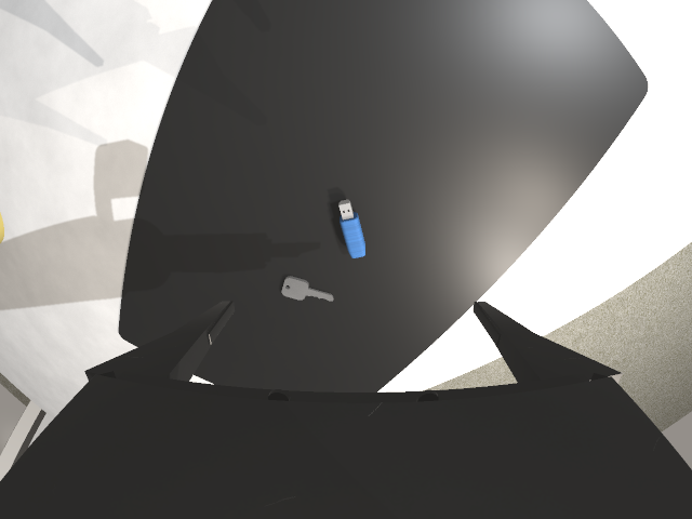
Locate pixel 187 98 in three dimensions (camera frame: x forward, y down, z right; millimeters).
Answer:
(201, -112, -111)

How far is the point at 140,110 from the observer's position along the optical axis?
0.205 meters

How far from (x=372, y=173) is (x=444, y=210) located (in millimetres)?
62

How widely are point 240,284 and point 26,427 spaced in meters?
1.865

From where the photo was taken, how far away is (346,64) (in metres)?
0.191

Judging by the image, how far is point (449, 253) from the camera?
0.873ft

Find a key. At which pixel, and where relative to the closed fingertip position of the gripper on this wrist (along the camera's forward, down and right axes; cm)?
(302, 290), offset (14.5, 0.6, -4.1)

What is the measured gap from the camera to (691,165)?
0.202 meters

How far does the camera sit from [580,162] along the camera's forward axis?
21.6 cm

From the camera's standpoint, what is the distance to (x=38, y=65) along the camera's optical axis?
17.1cm

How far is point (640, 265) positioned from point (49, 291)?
0.692 metres

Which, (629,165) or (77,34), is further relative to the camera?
(629,165)

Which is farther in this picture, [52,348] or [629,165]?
[52,348]

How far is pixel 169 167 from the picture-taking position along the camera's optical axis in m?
0.229

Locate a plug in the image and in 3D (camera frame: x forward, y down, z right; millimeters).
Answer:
(351, 230), at (243, -21, 4)

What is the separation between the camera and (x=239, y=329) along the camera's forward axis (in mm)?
320

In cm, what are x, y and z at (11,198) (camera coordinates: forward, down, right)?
(24.0, -6.8, -37.0)

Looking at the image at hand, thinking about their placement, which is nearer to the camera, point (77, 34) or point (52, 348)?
point (77, 34)

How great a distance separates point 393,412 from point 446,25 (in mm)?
216
